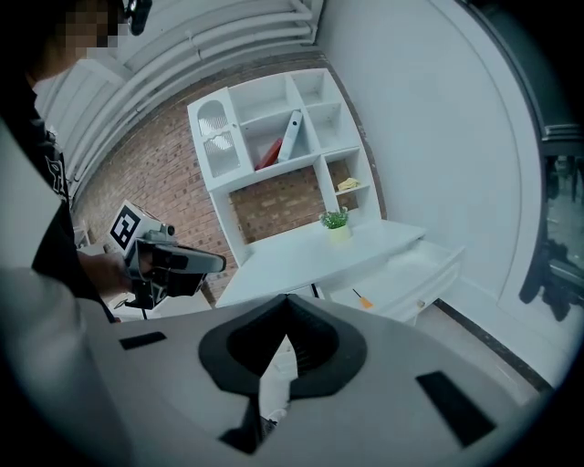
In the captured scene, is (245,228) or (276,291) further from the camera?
(245,228)

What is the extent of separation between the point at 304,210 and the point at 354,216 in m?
0.409

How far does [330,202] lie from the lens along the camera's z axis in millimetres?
886

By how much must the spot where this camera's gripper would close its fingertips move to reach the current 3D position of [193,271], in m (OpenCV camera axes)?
(-0.128, 0.008, 0.062)

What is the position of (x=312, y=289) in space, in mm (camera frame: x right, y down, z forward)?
(89, 236, 500)

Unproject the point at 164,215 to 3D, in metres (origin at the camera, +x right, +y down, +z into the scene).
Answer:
(-1.175, -0.118, 1.036)

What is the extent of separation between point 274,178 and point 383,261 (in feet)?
3.034

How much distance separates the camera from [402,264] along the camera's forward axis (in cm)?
52.9

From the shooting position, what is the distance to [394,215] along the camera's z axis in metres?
1.028

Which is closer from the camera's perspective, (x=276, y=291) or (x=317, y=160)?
(x=276, y=291)

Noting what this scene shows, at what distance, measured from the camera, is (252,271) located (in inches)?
28.75

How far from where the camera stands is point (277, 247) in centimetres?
98.5

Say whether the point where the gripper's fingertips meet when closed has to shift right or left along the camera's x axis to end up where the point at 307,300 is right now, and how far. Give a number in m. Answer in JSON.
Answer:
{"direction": "right", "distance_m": 0.021}

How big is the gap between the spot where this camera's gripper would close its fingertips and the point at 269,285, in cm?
48.2

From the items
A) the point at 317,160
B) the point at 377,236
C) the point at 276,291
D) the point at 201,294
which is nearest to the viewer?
the point at 276,291

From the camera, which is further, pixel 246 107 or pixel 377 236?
pixel 246 107

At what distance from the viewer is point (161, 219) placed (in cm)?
103.8

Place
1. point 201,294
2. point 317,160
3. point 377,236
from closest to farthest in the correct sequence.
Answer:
point 377,236
point 317,160
point 201,294

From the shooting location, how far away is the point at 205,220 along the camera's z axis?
1.074m

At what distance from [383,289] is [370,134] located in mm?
1183

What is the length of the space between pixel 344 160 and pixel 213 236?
1297 millimetres

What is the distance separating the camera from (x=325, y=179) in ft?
2.724

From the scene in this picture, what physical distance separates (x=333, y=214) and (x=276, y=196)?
511 millimetres

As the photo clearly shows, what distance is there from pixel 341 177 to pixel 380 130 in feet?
1.606

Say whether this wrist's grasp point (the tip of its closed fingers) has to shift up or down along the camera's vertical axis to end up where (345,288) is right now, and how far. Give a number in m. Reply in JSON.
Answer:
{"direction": "down", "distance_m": 0.208}

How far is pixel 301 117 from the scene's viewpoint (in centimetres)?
70.3

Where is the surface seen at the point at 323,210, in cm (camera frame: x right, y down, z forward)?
(28.2, -15.0, 111.8)
